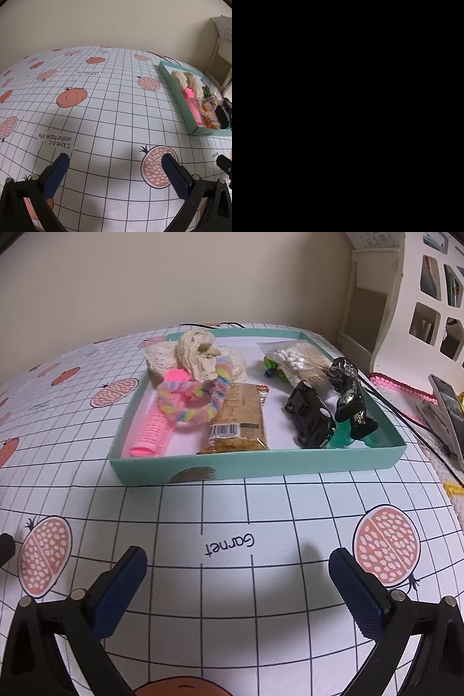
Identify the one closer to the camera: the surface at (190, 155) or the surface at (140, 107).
surface at (190, 155)
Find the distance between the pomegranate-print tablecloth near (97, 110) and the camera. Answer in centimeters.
20.2
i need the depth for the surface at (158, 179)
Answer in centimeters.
12.7
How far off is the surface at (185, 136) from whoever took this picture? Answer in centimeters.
17.7
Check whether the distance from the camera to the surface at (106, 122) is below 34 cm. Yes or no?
yes
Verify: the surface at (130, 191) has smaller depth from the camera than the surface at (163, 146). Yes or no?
yes
